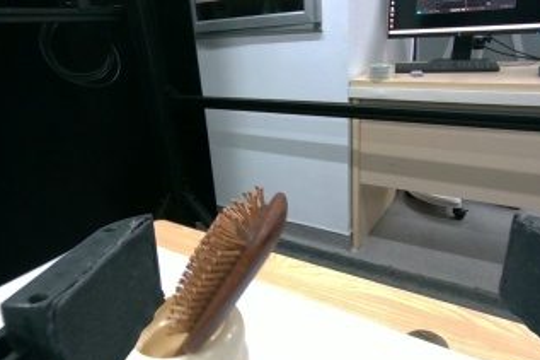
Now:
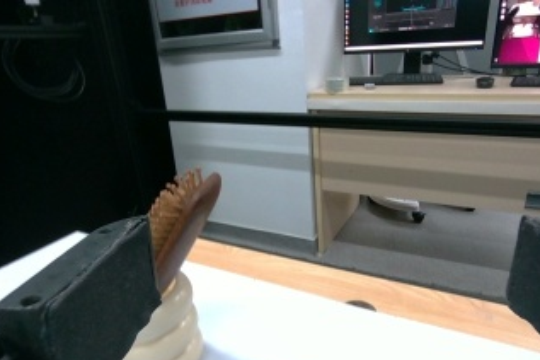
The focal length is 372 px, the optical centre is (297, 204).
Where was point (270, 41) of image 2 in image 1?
[311, 24]
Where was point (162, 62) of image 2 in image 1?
[199, 46]
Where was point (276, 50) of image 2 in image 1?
[318, 33]
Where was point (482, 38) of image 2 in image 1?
out of view
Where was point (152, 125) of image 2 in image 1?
[187, 112]
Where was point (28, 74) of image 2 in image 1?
[65, 58]
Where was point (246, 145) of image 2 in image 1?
[281, 134]
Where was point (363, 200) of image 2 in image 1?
[400, 193]
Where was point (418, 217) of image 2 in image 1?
[459, 214]
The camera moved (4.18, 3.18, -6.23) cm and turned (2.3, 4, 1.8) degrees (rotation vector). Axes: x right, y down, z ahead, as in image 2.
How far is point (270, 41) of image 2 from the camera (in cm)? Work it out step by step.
In image 1: (311, 24)
Lens distortion: small
Corrected for the turn = (311, 24) rotated by (-2.3, -4, -1.8) degrees = (280, 42)
Parallax in x = 280 - 270 = 10 px
Pixels from centre = 280 - 297 = -17 px
Depth = (focal length * move right - pixels from centre * move ahead) / parallax = (372 * 4.18 - (-17) * (-6.23)) / 10 = (1554.96 - 105.91) / 10 = 1449.05 / 10 = 144.9 cm
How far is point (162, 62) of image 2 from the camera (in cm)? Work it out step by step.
In image 1: (199, 46)
Lens distortion: small
Corrected for the turn = (199, 46) rotated by (-2.3, -4, -1.8) degrees = (168, 64)
Parallax in x = 168 - 162 = 6 px, too small to triangulate
Estimated depth ≈ 168.0 cm
